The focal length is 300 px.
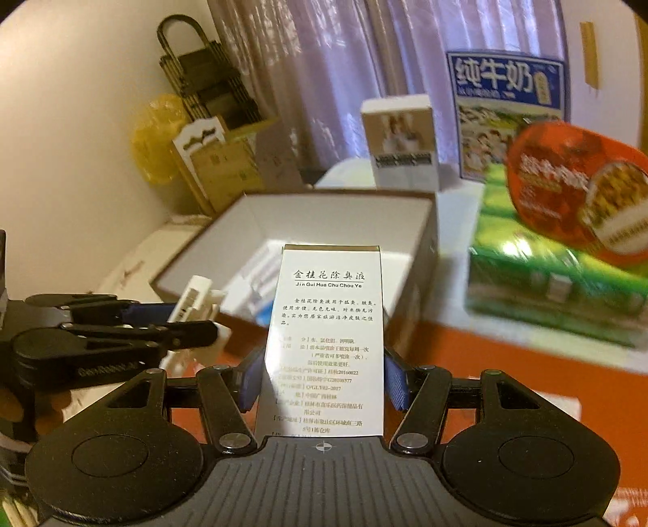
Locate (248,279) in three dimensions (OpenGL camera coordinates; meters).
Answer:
(-0.133, 0.001, -0.524)

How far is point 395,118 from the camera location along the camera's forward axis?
47.8 cm

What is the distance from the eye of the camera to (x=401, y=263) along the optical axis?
1.483 feet

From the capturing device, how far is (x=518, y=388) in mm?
71

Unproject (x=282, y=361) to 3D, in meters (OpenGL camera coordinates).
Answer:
(-0.018, -0.036, -0.129)

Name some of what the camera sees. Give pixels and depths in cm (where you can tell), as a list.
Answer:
- red round tin (579, 194)
- small printed carton (324, 345): 13.2 cm

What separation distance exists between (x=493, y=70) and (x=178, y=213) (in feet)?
5.59

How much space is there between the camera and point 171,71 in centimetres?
128.7

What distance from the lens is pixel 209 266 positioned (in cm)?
48.6

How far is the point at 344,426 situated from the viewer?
11.3cm

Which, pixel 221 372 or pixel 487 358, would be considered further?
pixel 487 358

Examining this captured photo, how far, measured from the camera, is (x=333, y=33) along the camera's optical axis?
1166 millimetres

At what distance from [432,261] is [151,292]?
1.13 m

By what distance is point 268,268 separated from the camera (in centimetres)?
53.2

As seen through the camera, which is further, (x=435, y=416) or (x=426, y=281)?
(x=426, y=281)

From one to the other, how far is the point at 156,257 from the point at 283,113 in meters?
1.16

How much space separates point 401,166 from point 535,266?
1.179ft

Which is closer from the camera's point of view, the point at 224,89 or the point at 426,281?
the point at 426,281
